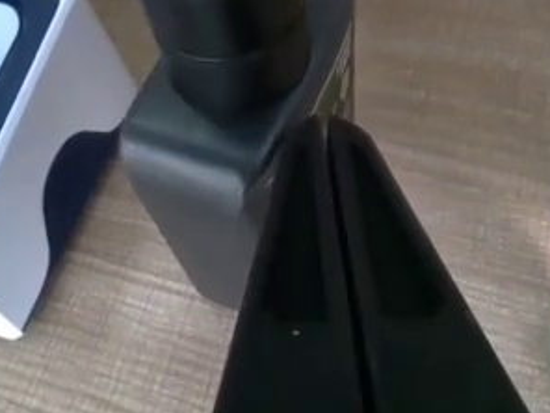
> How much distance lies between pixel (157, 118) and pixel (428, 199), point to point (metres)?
I get 0.127 metres.
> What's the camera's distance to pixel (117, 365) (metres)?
0.205 metres or so.
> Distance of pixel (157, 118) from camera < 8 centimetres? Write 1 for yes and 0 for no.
0
